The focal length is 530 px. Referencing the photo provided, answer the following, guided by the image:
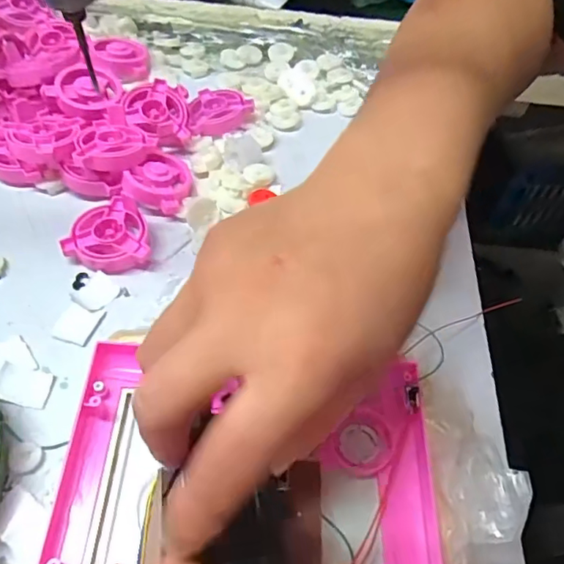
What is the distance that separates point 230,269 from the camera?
179mm

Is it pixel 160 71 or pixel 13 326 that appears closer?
pixel 13 326

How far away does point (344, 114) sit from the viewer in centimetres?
45.0

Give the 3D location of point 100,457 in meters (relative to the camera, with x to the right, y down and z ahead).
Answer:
(-0.084, 0.081, 0.246)

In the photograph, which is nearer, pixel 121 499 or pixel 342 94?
pixel 121 499

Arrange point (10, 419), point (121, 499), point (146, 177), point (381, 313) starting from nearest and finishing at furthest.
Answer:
point (381, 313) < point (121, 499) < point (10, 419) < point (146, 177)

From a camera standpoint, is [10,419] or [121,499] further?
[10,419]

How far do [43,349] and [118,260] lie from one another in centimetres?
6.9

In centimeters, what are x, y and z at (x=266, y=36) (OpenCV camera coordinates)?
(-1.5, -22.9, 49.7)

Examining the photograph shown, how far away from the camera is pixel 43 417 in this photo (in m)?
0.286

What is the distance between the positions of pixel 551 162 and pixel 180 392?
887 mm

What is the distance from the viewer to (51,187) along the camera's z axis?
0.378 meters

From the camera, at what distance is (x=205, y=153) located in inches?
15.68

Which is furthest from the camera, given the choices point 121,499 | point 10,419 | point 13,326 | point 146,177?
point 146,177

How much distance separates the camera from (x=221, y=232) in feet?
0.637

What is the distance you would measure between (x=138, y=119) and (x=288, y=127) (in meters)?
0.120

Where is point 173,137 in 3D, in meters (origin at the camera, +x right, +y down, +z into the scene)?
(-0.081, -0.108, 0.397)

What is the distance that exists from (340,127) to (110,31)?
22.9 cm

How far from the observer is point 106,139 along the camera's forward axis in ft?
1.191

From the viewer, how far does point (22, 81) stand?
15.90 inches

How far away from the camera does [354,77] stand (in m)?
0.468

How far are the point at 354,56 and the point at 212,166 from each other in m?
0.196

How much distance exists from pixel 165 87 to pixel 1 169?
0.440 feet
